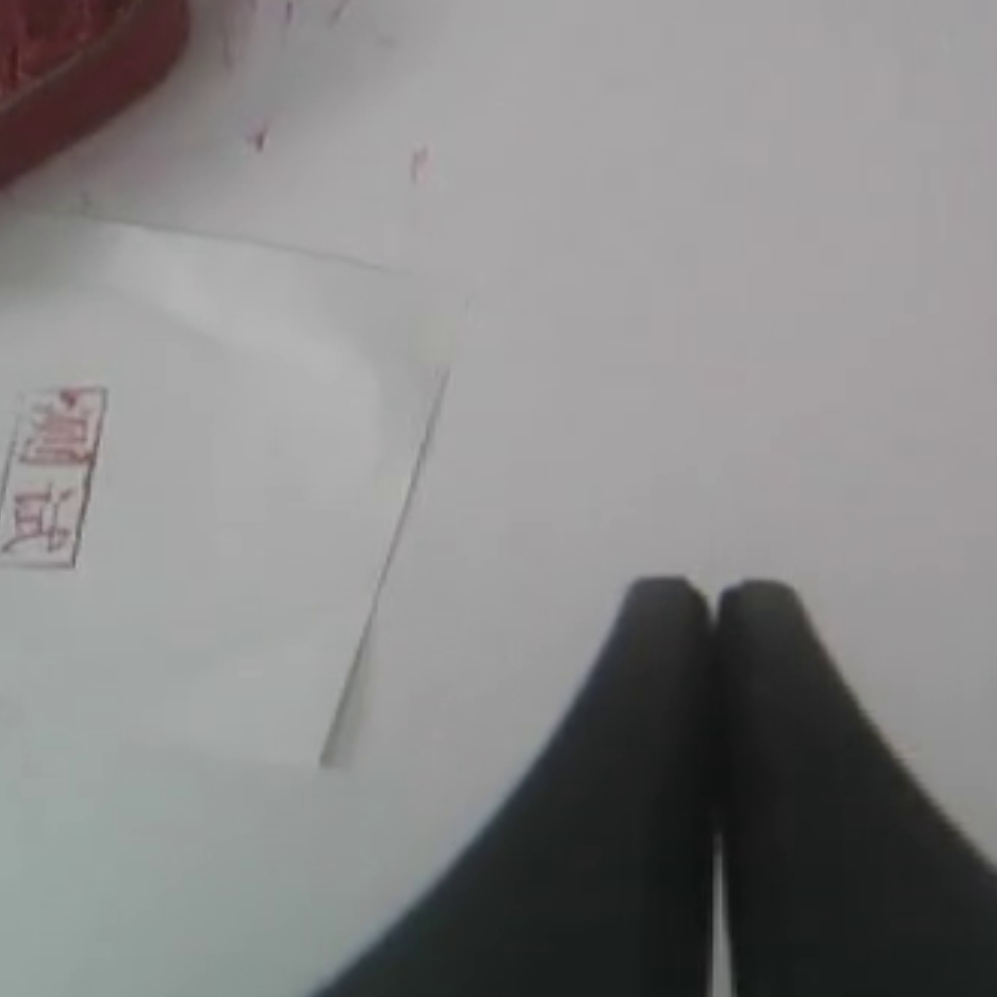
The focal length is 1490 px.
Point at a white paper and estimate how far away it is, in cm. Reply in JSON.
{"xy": [98, 472], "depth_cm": 31.9}
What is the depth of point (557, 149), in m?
0.336
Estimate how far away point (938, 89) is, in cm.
33.0
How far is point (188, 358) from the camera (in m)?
0.327
